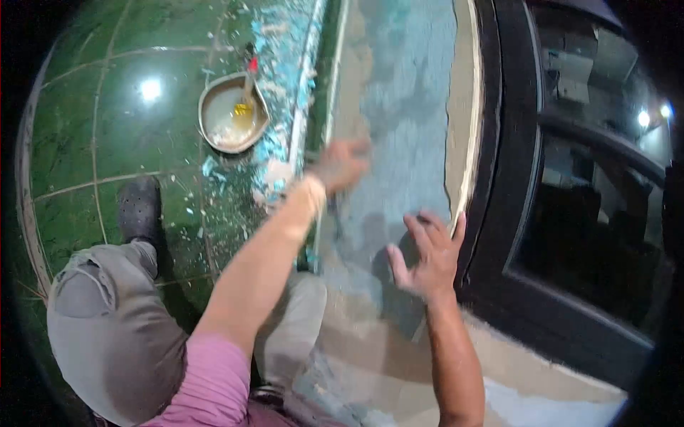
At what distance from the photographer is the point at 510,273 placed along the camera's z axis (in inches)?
10.49

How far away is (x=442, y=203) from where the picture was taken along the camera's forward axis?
32.8cm

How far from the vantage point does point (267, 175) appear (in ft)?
1.882

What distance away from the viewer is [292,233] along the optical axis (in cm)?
29.8

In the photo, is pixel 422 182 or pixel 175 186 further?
pixel 175 186

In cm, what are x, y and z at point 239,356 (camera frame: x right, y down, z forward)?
(-11.2, 15.2, 18.2)

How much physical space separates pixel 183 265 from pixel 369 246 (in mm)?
503

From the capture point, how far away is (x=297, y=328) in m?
0.485

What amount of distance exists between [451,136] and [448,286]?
0.766 feet

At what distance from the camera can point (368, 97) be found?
41.2 centimetres

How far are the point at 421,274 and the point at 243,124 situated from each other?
1.627ft

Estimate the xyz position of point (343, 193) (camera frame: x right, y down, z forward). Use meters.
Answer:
(0.000, -0.037, 0.351)

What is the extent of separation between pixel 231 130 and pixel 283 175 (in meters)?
0.200

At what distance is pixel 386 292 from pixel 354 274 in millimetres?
105

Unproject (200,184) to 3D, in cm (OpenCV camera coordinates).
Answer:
(-35.7, -7.8, 45.9)

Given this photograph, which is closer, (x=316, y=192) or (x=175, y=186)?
(x=316, y=192)

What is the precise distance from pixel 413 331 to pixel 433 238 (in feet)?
0.762

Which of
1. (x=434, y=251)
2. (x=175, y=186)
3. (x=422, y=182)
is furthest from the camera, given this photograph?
(x=175, y=186)

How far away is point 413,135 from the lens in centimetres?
35.1

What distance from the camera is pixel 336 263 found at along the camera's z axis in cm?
57.7

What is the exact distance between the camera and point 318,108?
1.776 ft

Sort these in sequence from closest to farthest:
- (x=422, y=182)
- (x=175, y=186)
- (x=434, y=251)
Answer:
(x=434, y=251) → (x=422, y=182) → (x=175, y=186)
